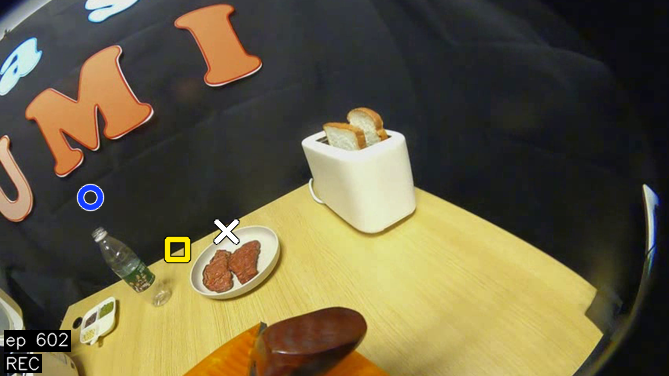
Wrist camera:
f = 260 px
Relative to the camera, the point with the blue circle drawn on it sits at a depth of 49 centimetres.
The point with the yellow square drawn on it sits 68 centimetres from the camera.
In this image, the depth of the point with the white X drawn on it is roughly 63 centimetres.
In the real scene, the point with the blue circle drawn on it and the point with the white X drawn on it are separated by 46 centimetres, point to point.
